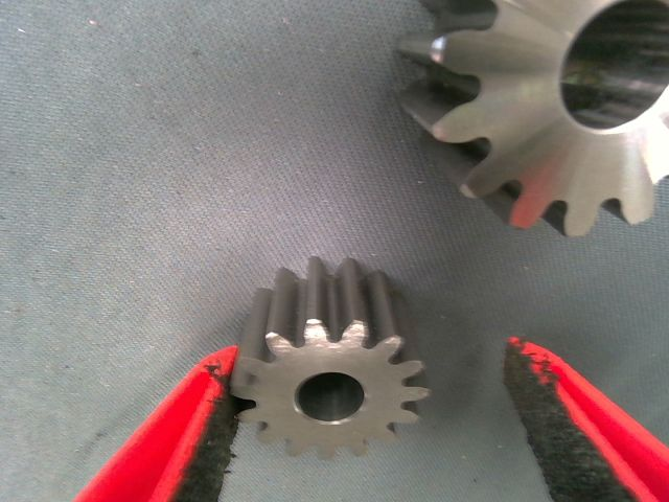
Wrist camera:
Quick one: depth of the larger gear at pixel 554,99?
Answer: 54 millimeters
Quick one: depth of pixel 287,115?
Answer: 82 millimeters
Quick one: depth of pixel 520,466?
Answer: 136 millimeters
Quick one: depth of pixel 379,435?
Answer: 87 millimeters
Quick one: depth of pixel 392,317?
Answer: 82 millimeters
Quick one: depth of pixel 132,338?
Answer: 105 millimeters
